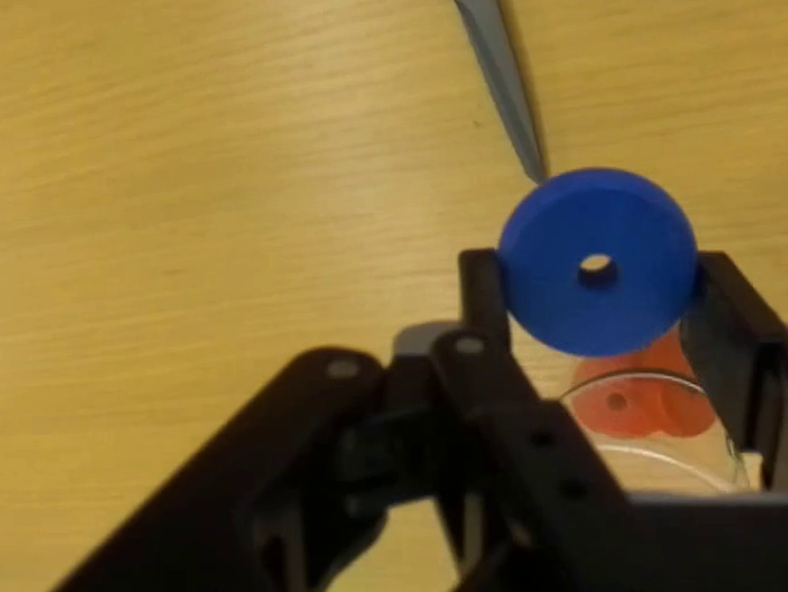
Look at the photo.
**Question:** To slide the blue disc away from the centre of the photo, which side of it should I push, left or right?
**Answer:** left

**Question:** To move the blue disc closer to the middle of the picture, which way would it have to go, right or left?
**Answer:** left

